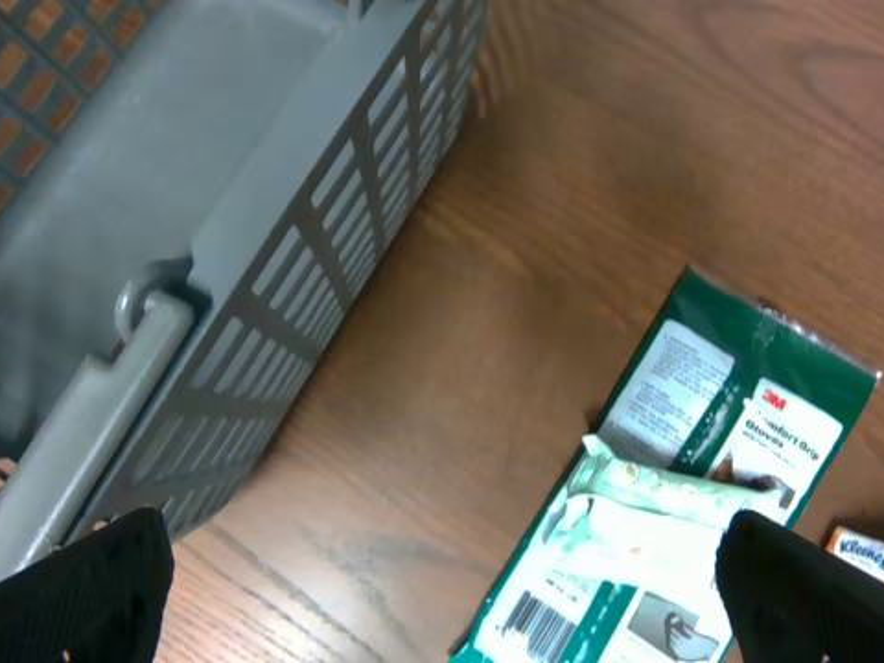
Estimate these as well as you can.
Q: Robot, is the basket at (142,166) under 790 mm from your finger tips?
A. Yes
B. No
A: A. Yes
